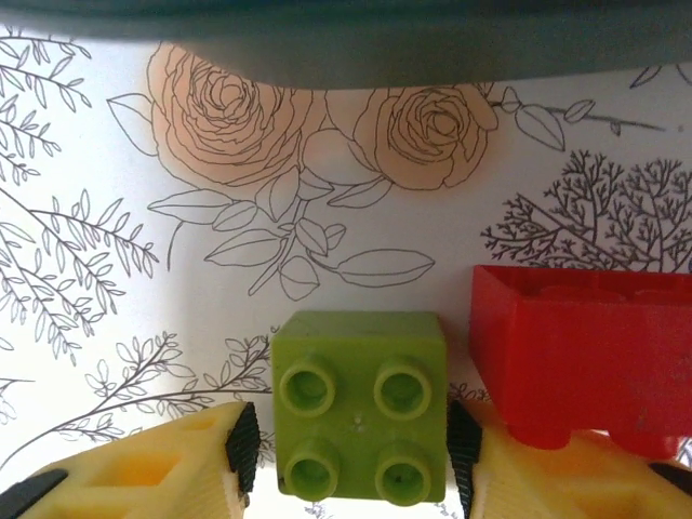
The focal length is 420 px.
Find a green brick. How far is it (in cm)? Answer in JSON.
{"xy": [359, 440], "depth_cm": 7.5}
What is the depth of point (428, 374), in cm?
7.2
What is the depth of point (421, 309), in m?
0.091
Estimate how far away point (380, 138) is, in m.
0.088
